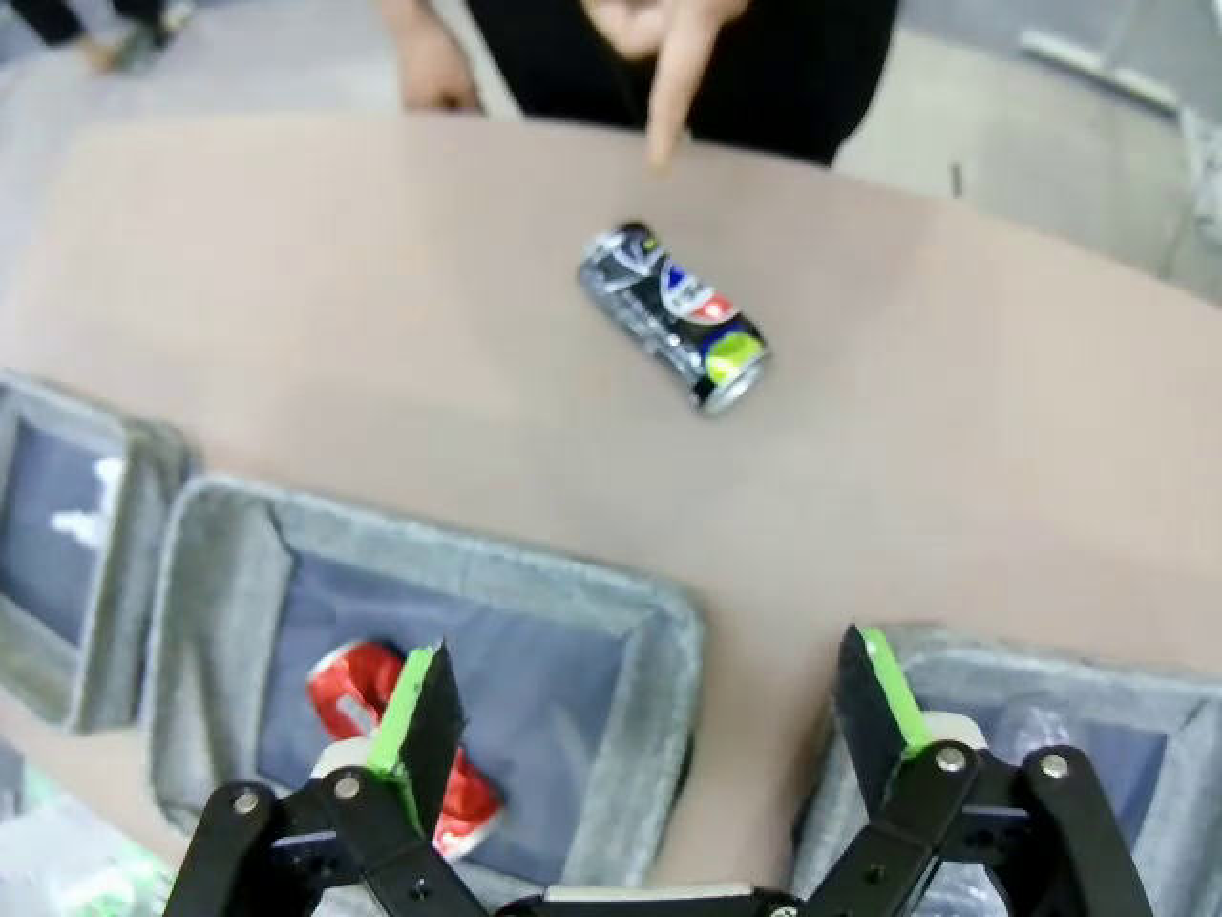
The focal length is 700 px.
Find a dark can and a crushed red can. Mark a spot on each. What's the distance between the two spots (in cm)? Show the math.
Dark can: pixel (673, 314), depth ~ 35.9 cm
Crushed red can: pixel (354, 679), depth ~ 34.5 cm
Gap in the image plane ~ 25.5 cm
Depth gap = 35.9 - 34.5 = 1.4 cm
Distance = sqrt(gap in the image plane**2 + depth gap**2) = sqrt(25.5**2 + 1.4**2) = 25.5 cm
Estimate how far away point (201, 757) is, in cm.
35.6
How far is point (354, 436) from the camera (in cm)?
42.2
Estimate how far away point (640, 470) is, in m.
0.394
